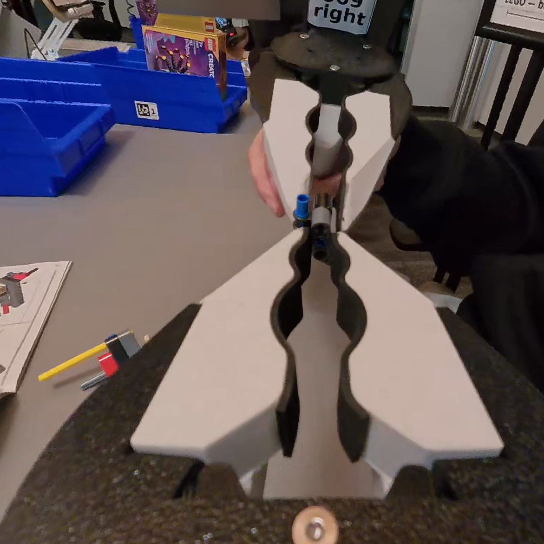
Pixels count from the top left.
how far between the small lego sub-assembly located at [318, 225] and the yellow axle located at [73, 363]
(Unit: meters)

0.189

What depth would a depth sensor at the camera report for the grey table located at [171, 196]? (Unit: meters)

0.468

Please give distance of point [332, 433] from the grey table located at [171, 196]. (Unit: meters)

0.345

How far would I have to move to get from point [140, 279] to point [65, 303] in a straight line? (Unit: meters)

0.056

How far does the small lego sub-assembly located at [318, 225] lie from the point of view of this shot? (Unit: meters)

0.144

